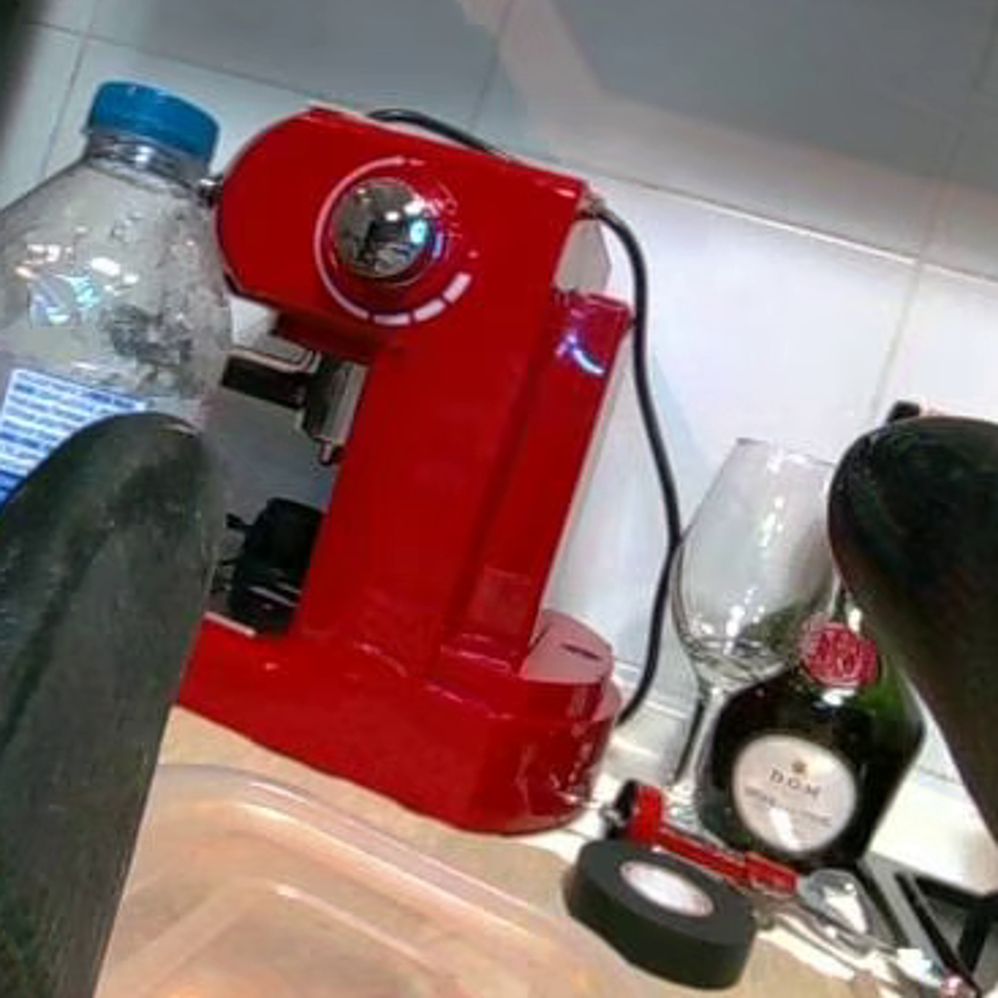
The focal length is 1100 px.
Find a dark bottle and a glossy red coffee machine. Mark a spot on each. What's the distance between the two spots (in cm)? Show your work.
Dark bottle: at (809, 762), depth ≈ 52.2 cm
Glossy red coffee machine: at (441, 474), depth ≈ 47.9 cm
Offset in the image plane ≈ 22.6 cm
Depth offset = 52.2 - 47.9 = 4.3 cm
Straight-line distance = √(offset in the image plane² + depth offset²) = √(22.6² + 4.3²) = 23.0 cm
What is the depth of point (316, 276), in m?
0.497
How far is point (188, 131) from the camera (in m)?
0.263
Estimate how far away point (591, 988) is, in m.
0.250
